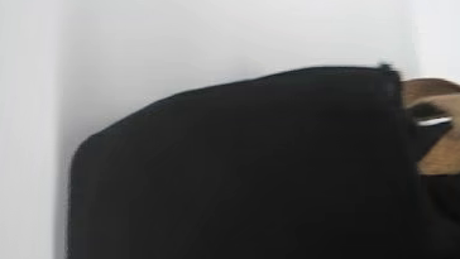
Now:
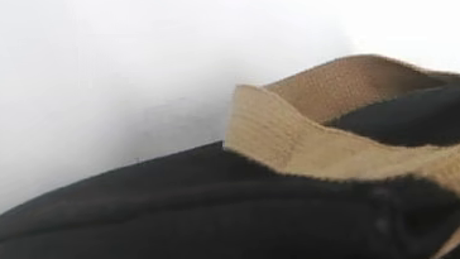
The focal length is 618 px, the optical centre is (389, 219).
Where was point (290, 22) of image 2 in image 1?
[397, 47]
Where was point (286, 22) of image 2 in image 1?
[394, 46]
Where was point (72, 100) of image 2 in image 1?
[225, 59]
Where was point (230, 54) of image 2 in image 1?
[348, 59]
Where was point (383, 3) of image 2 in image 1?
out of view
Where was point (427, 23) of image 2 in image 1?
out of view
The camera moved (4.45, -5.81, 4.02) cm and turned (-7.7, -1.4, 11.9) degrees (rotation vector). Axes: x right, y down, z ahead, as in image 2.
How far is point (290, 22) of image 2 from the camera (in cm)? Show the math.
In image 1: (397, 47)
Lens distortion: small
Without the rotation = (397, 47) rotated by (7.7, 1.4, -11.9) degrees = (367, -45)
Shift in x = 367 - 290 = 77 px
Pixels from centre = 367 - 389 = -22 px
Depth = (focal length · move right - pixels from centre · move ahead) / shift = (618 · 4.45 - (-22) · 4.02) / 77 = (2750.1 - (-88.44)) / 77 = 2838.54 / 77 = 36.9 cm
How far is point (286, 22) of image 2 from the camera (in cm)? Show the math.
In image 1: (394, 46)
Lens distortion: small
Without the rotation = (394, 46) rotated by (7.7, 1.4, -11.9) degrees = (363, -46)
Shift in x = 363 - 286 = 77 px
Pixels from centre = 363 - 389 = -26 px
Depth = (focal length · move right - pixels from centre · move ahead) / shift = (618 · 4.45 - (-26) · 4.02) / 77 = (2750.1 - (-104.52)) / 77 = 2854.62 / 77 = 37.1 cm
